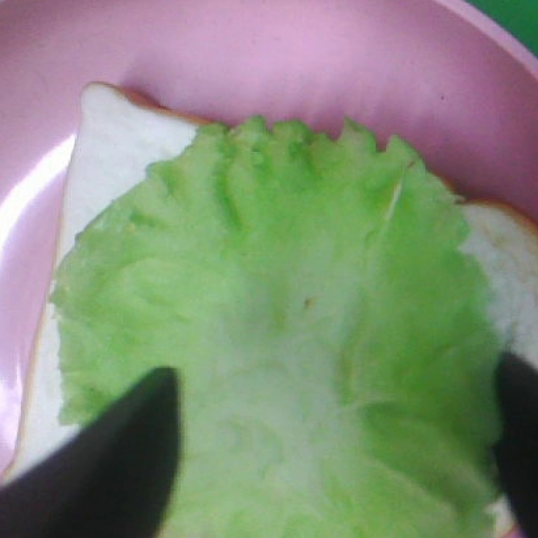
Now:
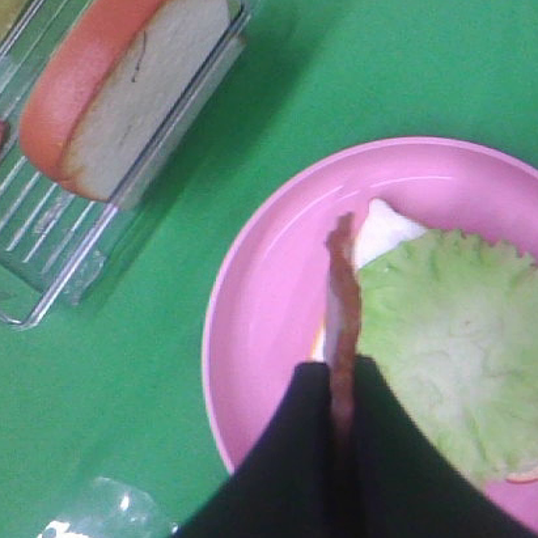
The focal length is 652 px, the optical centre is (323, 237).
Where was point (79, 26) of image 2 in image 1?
out of view
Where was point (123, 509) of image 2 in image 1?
out of view
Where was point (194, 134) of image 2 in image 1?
out of view
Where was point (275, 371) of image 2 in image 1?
out of view
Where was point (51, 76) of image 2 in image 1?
out of view
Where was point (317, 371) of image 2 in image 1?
on the gripper
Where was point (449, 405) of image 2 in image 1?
[301, 458]
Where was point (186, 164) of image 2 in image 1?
out of view
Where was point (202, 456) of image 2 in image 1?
out of view
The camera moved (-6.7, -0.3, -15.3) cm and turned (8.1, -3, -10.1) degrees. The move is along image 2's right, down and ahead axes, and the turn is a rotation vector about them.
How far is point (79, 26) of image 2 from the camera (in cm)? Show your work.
In image 1: out of view, so can't triangulate
Depth ≈ 21.0 cm
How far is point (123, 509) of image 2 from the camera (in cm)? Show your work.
In image 1: out of view, so can't triangulate
Depth ≈ 33.1 cm
